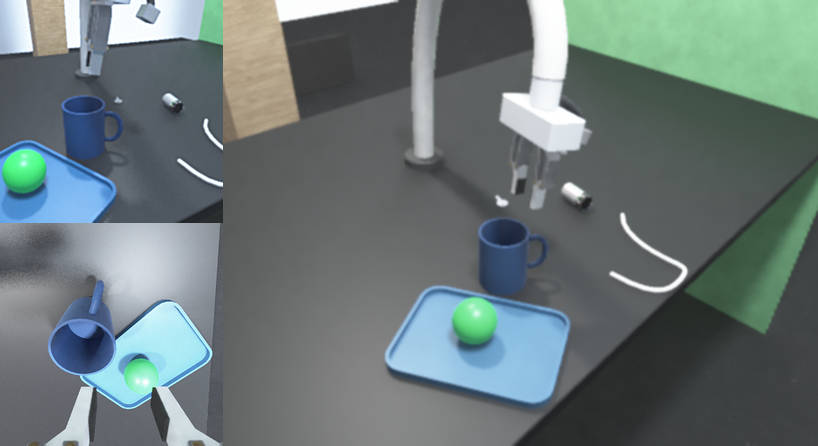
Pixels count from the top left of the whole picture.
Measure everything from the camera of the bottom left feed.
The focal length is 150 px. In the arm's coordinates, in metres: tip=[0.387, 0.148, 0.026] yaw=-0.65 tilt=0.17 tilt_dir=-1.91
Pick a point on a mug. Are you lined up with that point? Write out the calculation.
Mug: at (84, 337)
Where the gripper would land: (114, 340)
Gap right in the image ≈ -0.047 m
Gap up in the image ≈ -0.049 m (as if seen from straight overhead; perspective puts the point's pixel above the landing spot)
Image right, in the arm's axes = (cos(yaw), sin(yaw)) = (cos(-0.65), sin(-0.65)) = (0.796, -0.605)
Image up, in the arm's axes = (-sin(yaw), cos(yaw)) = (0.605, 0.796)
Move = gap right * image right + gap up * image up = -0.047 * (0.796, -0.605) + (-0.049) * (0.605, 0.796) = (-0.067, -0.011) m
New position = tip + move = (0.387, 0.148) + (-0.067, -0.011) = (0.320, 0.137) m
Distance to move = sqrt((-0.067)^2 + (-0.011)^2) = 0.068 m
Lined up (within 0.02 m)? 0.068 >= 0.02, so no
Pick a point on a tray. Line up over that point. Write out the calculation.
Tray: at (156, 345)
Where the gripper would land: (114, 340)
Gap right in the image ≈ 0.094 m
Gap up in the image ≈ -0.069 m
Image right, in the arm's axes = (cos(yaw), sin(yaw)) = (cos(-0.65), sin(-0.65)) = (0.796, -0.605)
Image up, in the arm's axes = (-sin(yaw), cos(yaw)) = (0.605, 0.796)
Move = gap right * image right + gap up * image up = 0.094 * (0.796, -0.605) + (-0.069) * (0.605, 0.796) = (0.033, -0.112) m
New position = tip + move = (0.387, 0.148) + (0.033, -0.112) = (0.420, 0.036) m
Distance to move = sqrt(0.033^2 + (-0.112)^2) = 0.117 m
Lined up before the move (within 0.02 m)? 0.117 >= 0.02, so no
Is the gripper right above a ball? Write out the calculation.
Ball: at (141, 375)
Where the gripper would land: (114, 340)
Gap right in the image ≈ 0.052 m
Gap up in the image ≈ -0.096 m
Image right, in the arm's axes = (cos(yaw), sin(yaw)) = (cos(-0.65), sin(-0.65)) = (0.796, -0.605)
Image up, in the arm's axes = (-sin(yaw), cos(yaw)) = (0.605, 0.796)
Move = gap right * image right + gap up * image up = 0.052 * (0.796, -0.605) + (-0.096) * (0.605, 0.796) = (-0.017, -0.108) m
New position = tip + move = (0.387, 0.148) + (-0.017, -0.108) = (0.370, 0.040) m
Distance to move = sqrt((-0.017)^2 + (-0.108)^2) = 0.109 m
Lined up (within 0.02 m)? 0.109 >= 0.02, so no
